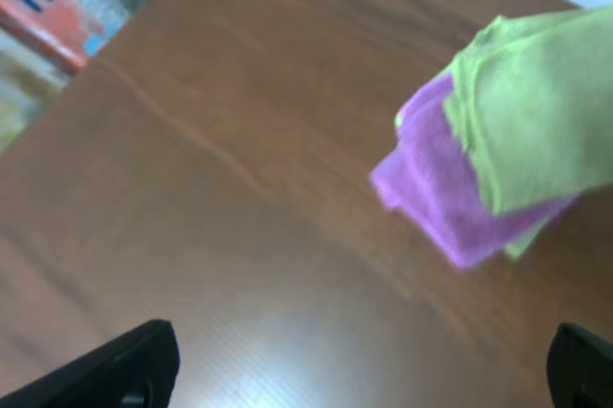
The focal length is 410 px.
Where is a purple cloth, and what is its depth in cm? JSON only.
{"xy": [424, 177], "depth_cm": 29.5}
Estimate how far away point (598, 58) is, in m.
0.271
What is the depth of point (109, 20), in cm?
66.1
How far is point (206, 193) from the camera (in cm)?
40.5
